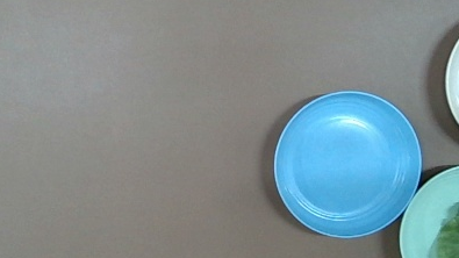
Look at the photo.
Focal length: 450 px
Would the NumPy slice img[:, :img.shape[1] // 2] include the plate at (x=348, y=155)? no
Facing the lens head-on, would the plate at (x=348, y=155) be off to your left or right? left
